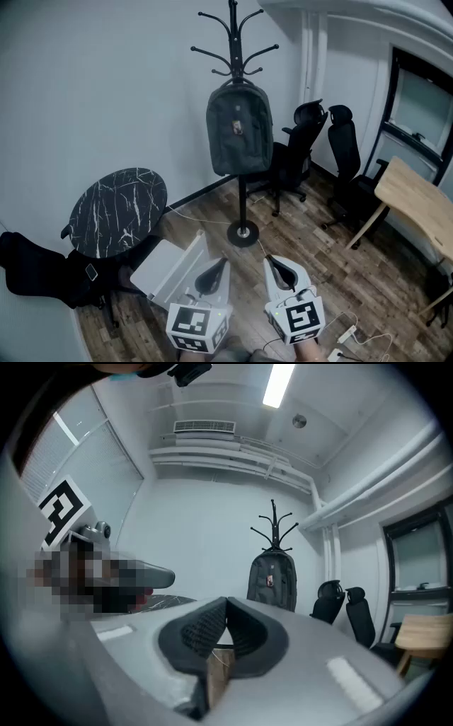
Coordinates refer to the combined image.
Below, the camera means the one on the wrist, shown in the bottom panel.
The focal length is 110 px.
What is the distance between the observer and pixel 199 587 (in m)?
1.312

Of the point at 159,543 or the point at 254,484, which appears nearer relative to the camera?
the point at 159,543

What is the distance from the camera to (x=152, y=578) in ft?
0.305

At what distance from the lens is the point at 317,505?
1249 millimetres

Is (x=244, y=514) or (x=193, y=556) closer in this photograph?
(x=193, y=556)

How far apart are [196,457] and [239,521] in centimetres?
122.3

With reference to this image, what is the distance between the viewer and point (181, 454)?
1355mm

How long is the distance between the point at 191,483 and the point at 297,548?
2.108 meters

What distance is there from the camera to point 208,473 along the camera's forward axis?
1749 mm

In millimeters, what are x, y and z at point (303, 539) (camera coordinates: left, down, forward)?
(-1335, -68, 1650)

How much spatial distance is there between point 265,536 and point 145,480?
6.595 feet

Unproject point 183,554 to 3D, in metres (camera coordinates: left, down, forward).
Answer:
(0.593, 0.149, 1.388)

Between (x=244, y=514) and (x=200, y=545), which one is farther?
(x=244, y=514)

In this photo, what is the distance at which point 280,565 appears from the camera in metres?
0.650

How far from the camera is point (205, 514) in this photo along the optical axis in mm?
1555

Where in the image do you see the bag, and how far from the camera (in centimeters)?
[272,580], 63.5 centimeters

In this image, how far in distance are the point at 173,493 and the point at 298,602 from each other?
2.694 meters

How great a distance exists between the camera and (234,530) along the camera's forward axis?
1.547 m
